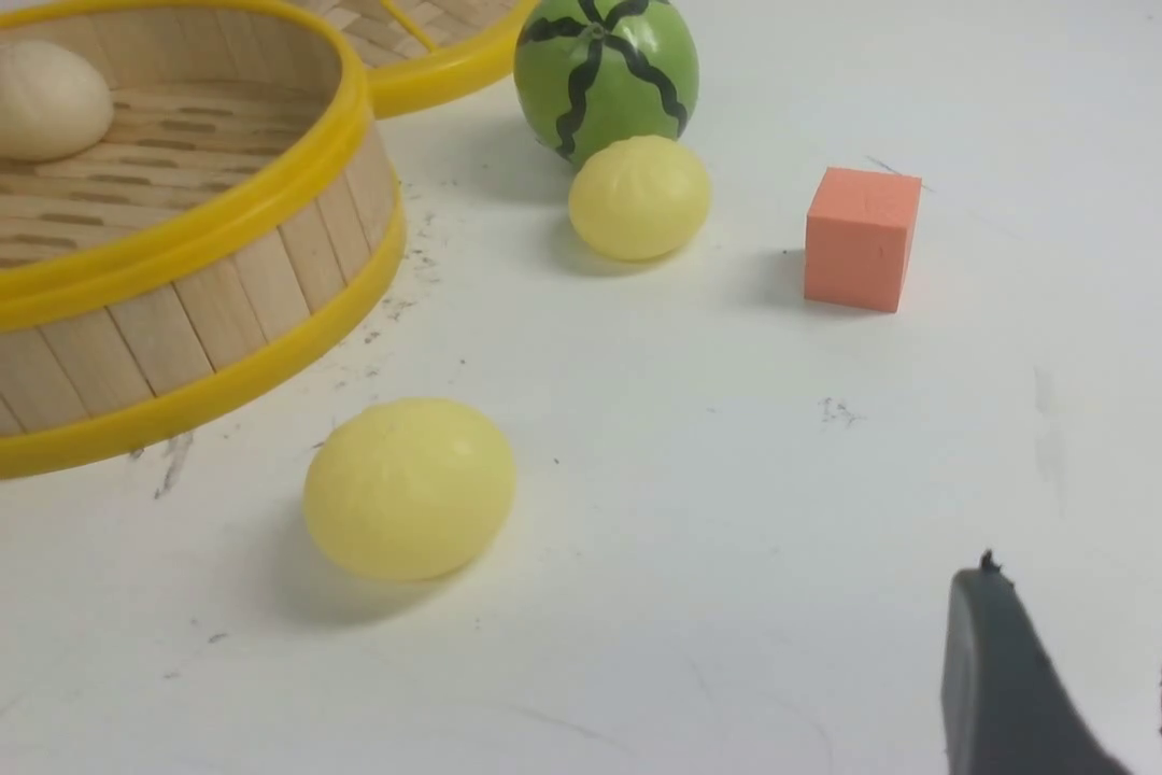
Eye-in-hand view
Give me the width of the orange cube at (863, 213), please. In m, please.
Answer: roughly 0.035 metres
